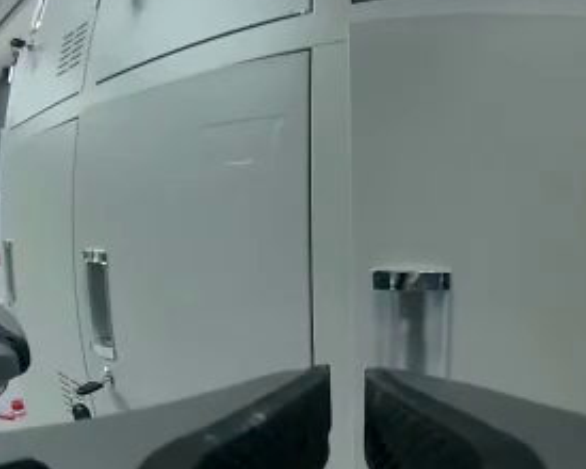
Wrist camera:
how much further back is the surface at (58, 33) compared to the handle at (412, 310)
196 mm
what depth is the surface at (45, 118) at
381 mm
Camera-to-surface at (546, 357) range?
150 mm
need distance the handle at (412, 310) to the surface at (224, 233)
142 mm
